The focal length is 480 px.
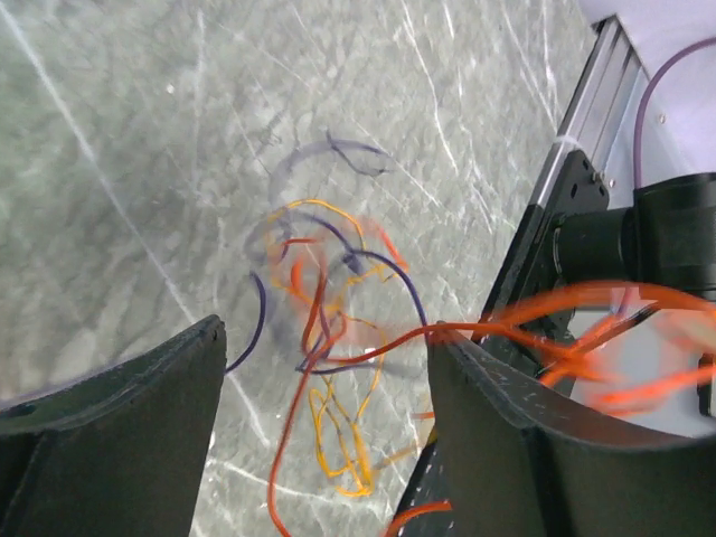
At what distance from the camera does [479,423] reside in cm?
9.1

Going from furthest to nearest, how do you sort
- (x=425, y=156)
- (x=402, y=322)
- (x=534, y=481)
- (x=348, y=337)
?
1. (x=425, y=156)
2. (x=402, y=322)
3. (x=348, y=337)
4. (x=534, y=481)

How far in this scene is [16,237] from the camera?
18.9 centimetres

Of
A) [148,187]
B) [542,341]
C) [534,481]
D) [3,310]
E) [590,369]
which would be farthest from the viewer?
[590,369]

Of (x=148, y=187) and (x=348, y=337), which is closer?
(x=148, y=187)

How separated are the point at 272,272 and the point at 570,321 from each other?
277 millimetres

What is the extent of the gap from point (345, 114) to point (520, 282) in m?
0.192

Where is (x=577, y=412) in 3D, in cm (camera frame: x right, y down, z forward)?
(3.7, 2.4, 8.0)

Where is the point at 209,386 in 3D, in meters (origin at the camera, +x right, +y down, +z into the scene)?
(-0.040, 0.032, 0.130)

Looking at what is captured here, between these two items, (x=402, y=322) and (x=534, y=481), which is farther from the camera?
(x=402, y=322)

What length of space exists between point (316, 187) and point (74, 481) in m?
0.227

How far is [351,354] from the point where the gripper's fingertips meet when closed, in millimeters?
141

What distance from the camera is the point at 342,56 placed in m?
0.297

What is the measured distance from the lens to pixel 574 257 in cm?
38.3

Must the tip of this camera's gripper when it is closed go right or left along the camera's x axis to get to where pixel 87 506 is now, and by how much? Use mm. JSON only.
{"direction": "left", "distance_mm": 30}

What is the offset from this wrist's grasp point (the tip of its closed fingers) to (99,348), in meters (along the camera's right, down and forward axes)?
(-0.102, 0.016, 0.056)

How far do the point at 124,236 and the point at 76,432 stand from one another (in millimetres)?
167

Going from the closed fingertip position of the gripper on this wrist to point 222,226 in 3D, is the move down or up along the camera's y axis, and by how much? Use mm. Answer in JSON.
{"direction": "up", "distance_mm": 40}

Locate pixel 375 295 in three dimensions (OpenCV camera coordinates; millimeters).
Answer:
(11, 17, 300)

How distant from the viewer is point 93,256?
0.206 meters

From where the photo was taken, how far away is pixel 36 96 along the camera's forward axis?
0.197 m

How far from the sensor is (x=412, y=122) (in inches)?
12.98

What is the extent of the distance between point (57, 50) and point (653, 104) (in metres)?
0.600

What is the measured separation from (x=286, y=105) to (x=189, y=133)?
0.199ft

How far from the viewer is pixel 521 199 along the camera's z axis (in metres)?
0.401

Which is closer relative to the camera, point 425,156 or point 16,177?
point 16,177

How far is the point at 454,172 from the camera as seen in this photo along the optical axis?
0.352 meters
